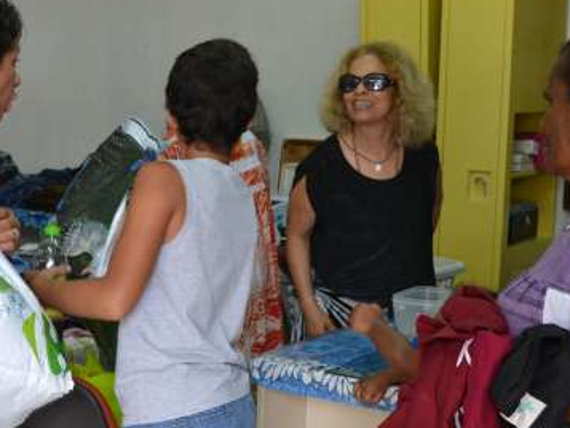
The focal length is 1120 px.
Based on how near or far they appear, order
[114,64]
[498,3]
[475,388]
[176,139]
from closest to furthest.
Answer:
[475,388]
[176,139]
[498,3]
[114,64]

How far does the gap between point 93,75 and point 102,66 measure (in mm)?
77

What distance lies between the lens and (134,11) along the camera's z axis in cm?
536

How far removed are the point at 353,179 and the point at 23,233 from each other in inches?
38.4

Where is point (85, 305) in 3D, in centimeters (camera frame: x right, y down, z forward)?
(-32, 15, 180)

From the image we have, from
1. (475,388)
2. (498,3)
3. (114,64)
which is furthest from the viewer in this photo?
(114,64)

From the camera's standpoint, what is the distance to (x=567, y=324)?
5.30 ft

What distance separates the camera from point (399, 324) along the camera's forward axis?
2.43 m

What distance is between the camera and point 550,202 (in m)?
4.49

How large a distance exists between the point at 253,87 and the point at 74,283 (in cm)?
45

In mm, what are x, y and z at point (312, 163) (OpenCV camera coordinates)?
(72, -138, 3133)

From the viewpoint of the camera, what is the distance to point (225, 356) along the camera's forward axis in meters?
1.90

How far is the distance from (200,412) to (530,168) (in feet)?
8.77

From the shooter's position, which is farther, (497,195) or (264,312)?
(497,195)

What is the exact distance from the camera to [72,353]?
8.05 ft

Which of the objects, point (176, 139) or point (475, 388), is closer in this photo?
point (475, 388)

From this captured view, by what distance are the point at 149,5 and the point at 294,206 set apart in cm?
249

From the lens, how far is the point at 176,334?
6.02ft

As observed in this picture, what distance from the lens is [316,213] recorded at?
3.09 m

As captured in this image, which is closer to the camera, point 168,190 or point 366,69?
point 168,190

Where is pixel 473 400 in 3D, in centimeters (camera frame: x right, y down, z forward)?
(26, 25, 157)

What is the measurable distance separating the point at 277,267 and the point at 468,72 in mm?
1354

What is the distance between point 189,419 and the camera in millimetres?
1838
